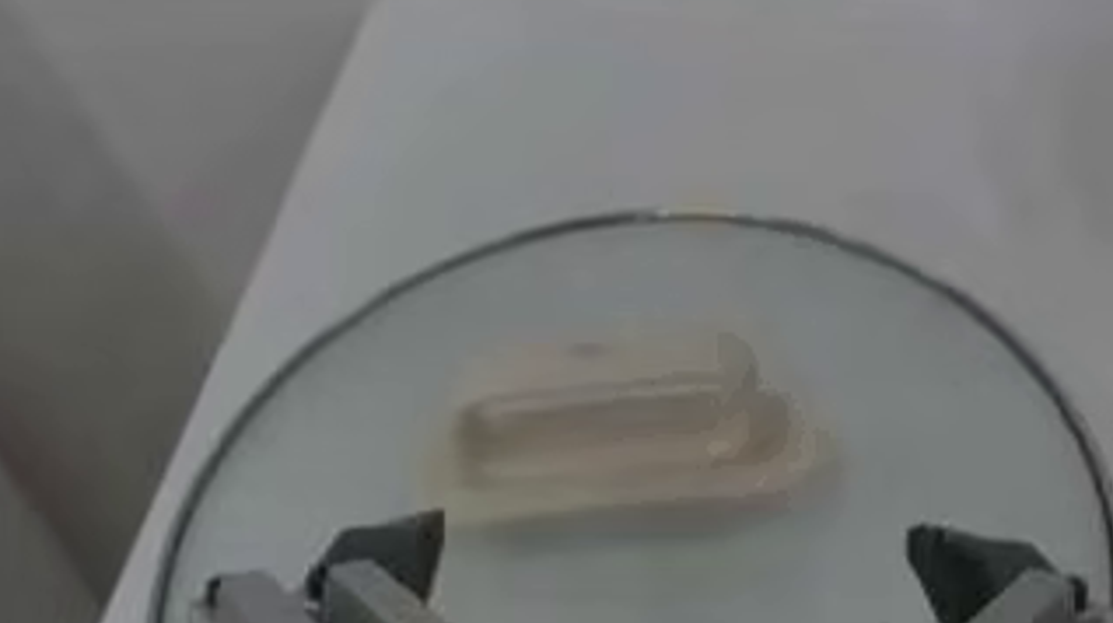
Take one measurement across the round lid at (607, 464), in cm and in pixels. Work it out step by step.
True span ~ 28.1 cm
Edges: (161, 576), (1034, 358)
Span in the image = sqrt((1034 - 161)**2 + (576 - 358)**2) = 900 px
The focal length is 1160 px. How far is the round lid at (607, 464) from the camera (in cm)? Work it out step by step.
Distance = focal length * true span / span in the image = 1160 * 28.1 / 900 = 36.2 cm
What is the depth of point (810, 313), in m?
0.40
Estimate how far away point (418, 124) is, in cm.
54.1
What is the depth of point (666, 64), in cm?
55.7
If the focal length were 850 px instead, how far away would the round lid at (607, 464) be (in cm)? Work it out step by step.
Distance = focal length * true span / span in the image = 850 * 28.1 / 900 = 26.5 cm
